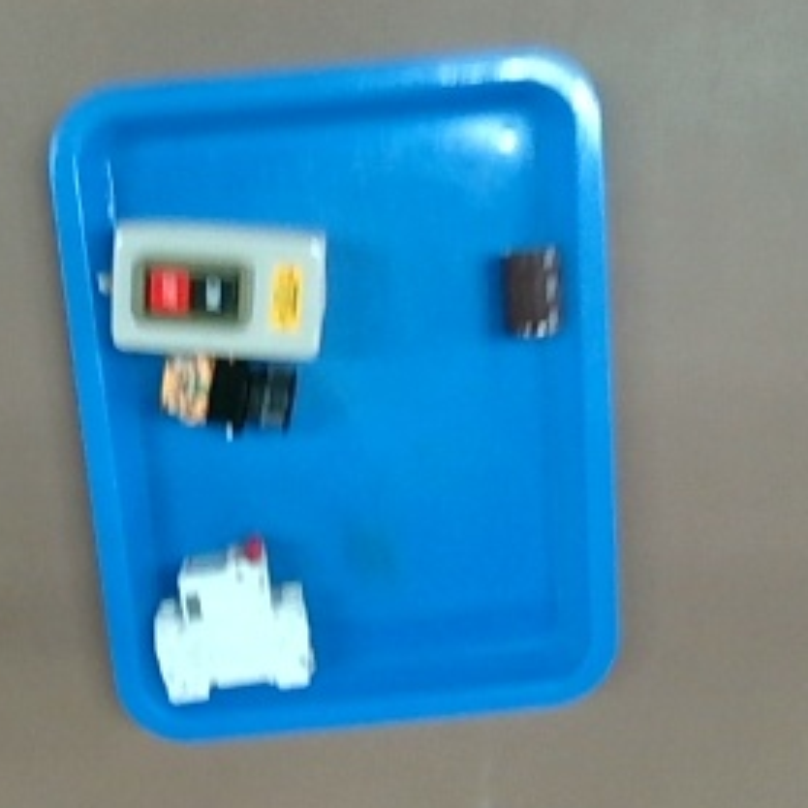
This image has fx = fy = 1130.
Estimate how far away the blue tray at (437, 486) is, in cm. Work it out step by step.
True size ≈ 32.8 cm
Edge pixels: (317, 72), (381, 723)
Size in the image = √((381 - 317)² + (723 - 72)²) = 654 px
Distance from the camera = focal length × true size / size in the image = 1130 × 32.8 / 654 = 56.7 cm
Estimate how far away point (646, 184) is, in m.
0.567
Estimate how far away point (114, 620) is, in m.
0.577
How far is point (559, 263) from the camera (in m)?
0.556
